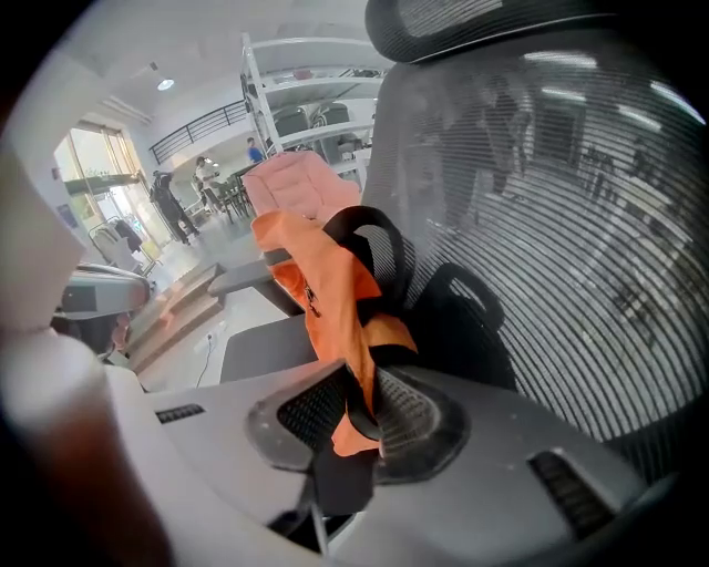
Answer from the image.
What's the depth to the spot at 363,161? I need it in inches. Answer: Looks like 53.7 inches.
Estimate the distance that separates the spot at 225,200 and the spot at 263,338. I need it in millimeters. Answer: I get 2966 millimeters.
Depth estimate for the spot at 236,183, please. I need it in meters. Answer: I'd estimate 2.143 meters.
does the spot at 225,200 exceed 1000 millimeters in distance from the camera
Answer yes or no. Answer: Yes.
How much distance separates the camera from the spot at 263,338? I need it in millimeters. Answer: It's roughly 438 millimeters from the lens.
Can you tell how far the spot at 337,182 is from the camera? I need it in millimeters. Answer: Somewhere near 1104 millimeters.
